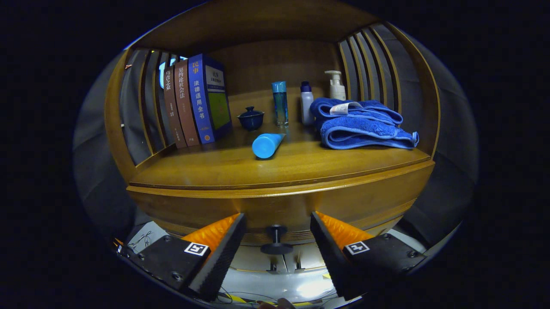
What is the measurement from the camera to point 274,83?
1.029 ft

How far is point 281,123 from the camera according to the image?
1.219ft

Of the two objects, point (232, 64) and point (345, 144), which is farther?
point (232, 64)

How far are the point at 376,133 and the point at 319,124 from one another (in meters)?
0.100

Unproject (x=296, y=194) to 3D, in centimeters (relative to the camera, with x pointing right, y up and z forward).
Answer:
(1.6, -3.5, 12.2)

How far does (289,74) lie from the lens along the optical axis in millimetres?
378

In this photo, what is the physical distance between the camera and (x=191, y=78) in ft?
0.763

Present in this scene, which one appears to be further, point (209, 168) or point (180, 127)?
point (180, 127)

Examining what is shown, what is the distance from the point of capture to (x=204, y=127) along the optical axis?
0.990ft

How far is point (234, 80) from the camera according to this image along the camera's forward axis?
389 millimetres

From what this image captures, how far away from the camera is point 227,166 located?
183 millimetres

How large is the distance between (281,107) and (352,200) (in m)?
0.312

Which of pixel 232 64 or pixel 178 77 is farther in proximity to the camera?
pixel 232 64

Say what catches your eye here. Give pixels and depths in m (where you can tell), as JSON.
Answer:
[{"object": "white bottle", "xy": [307, 103]}, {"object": "tall blue bottle", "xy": [280, 103], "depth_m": 0.343}, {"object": "light blue tube", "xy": [267, 144], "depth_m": 0.181}, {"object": "folded blue towel", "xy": [363, 124], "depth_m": 0.164}, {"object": "small dark blue lidded cup", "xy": [251, 119], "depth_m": 0.341}, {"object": "pump bottle", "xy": [336, 86], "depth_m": 0.312}]

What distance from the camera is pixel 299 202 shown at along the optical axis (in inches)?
4.95

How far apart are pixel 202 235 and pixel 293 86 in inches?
19.03

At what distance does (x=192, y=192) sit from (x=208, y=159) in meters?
0.097

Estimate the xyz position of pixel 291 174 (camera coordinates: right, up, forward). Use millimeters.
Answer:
(15, -17, 147)
